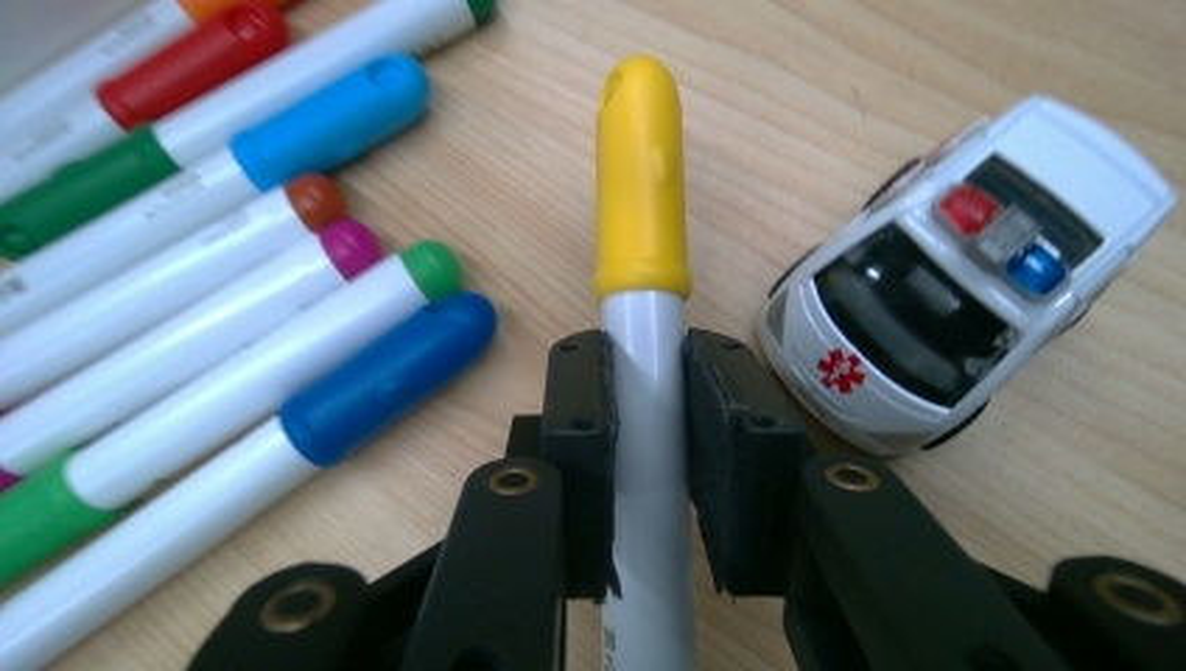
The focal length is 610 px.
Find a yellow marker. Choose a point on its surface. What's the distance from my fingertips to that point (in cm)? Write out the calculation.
Where the fingertips would meet: pixel (640, 370), depth ≈ 11.2 cm
Yellow marker: pixel (641, 180), depth ≈ 10.1 cm
Ahead = object depth - fingertip depth = 10.1 - 11.2 = -1.1 cm
Right of the fingertips ≈ -0.1 cm
Down from the fingertips ≈ -3.2 cm
Total distance = sqrt(ahead^2 + right^2 + down^2) = sqrt((-1.1)^2 + (-0.1)^2 + (-3.2)^2) = 3.4 cm
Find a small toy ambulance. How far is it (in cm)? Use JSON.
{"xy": [966, 280], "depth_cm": 9.4}
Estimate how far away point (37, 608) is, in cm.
11.9
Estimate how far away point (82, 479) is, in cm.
12.3
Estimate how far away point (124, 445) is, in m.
0.124
